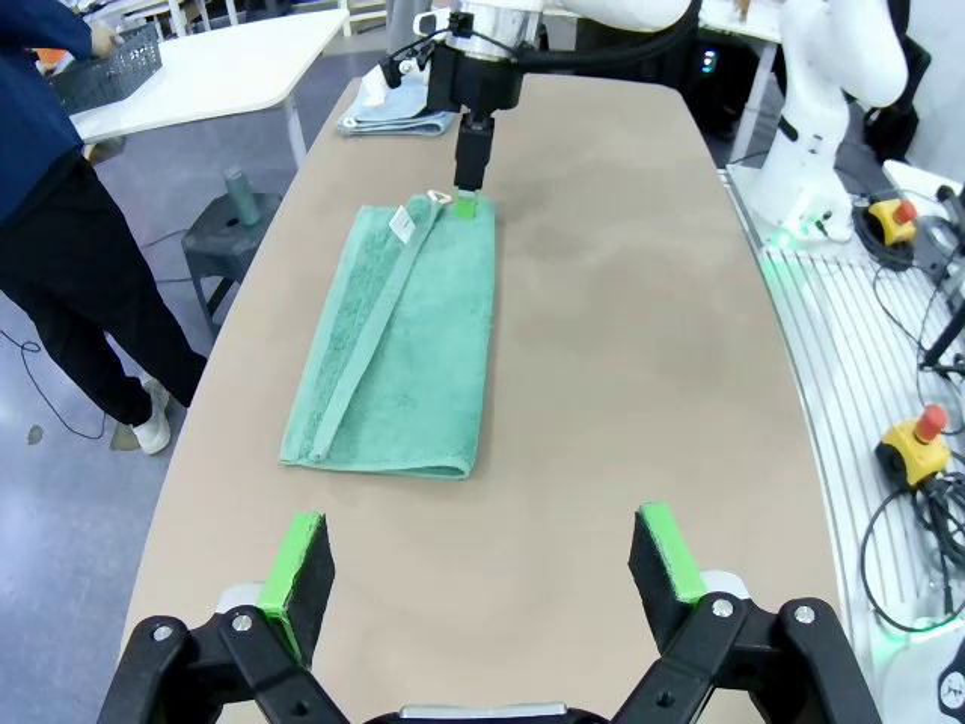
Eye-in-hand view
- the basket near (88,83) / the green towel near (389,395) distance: 119.8 cm
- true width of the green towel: 17.2 cm
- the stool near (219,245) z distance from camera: 132.1 cm
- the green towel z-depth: 48.9 cm
